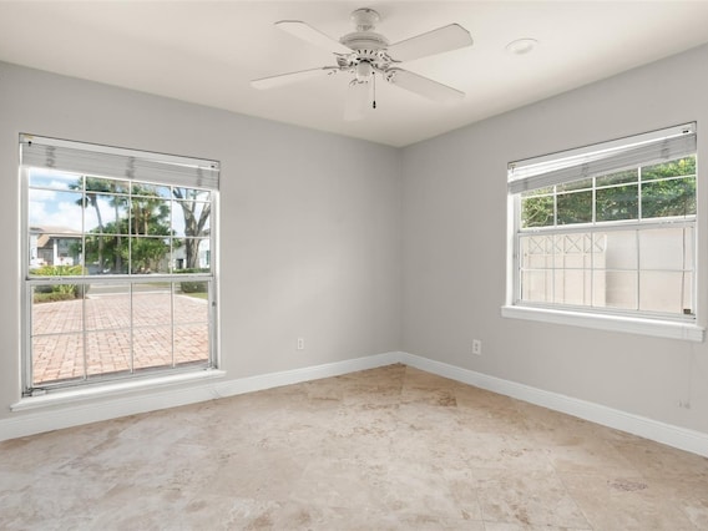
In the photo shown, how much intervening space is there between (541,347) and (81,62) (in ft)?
12.8

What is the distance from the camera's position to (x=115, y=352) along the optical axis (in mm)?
3371

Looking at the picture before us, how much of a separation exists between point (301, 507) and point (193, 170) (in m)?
2.70

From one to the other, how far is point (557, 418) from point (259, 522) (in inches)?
88.5

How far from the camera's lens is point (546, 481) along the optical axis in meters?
2.21

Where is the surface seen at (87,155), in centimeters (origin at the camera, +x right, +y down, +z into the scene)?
(-193, -80, 316)

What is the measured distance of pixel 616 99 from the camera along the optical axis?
113 inches

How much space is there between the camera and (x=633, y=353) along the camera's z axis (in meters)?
2.80

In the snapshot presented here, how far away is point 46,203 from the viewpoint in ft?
10.1

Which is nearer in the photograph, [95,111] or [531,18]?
[531,18]

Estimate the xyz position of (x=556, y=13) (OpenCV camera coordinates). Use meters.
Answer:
(1.04, -1.30, 2.16)

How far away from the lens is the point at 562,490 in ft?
6.98

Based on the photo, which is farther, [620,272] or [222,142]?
[222,142]

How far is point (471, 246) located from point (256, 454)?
256 centimetres

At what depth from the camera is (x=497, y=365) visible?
3.72 m

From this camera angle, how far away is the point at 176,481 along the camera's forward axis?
2280 mm

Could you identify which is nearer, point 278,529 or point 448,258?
point 278,529

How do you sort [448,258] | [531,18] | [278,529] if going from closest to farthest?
[278,529], [531,18], [448,258]

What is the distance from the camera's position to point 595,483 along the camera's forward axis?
2.19 m

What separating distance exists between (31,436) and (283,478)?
1.84 meters

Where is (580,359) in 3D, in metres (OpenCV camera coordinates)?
(1.69, 0.70, 3.11)

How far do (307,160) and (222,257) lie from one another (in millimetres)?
1271

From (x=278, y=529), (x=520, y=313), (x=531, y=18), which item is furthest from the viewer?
(x=520, y=313)
